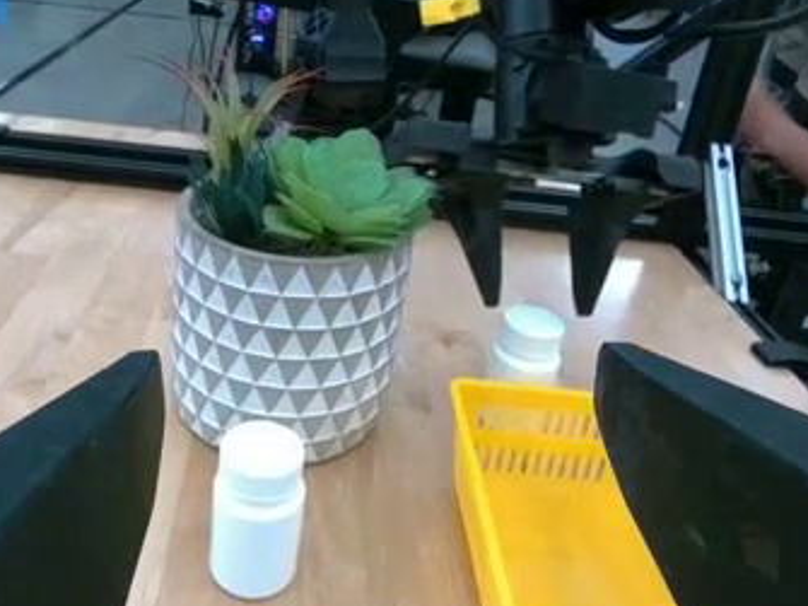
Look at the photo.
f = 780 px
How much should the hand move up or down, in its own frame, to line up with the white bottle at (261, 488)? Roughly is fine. The up/down offset of the white bottle at (261, 488) from the tool axis, in the gripper's frame, is 15 cm down.
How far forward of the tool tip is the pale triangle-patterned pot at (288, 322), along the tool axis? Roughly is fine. Around 25 cm to go.
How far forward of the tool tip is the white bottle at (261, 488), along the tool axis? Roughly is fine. Around 17 cm to go.
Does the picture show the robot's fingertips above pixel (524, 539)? Yes.
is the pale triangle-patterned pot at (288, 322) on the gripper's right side No.
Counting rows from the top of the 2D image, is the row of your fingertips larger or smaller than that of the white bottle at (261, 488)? The row number is smaller for the fingertips.
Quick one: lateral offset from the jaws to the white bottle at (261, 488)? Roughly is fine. Looks like 3 cm left.
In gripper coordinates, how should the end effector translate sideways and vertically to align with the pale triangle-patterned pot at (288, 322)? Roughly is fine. Move the gripper 2 cm left and 12 cm down.
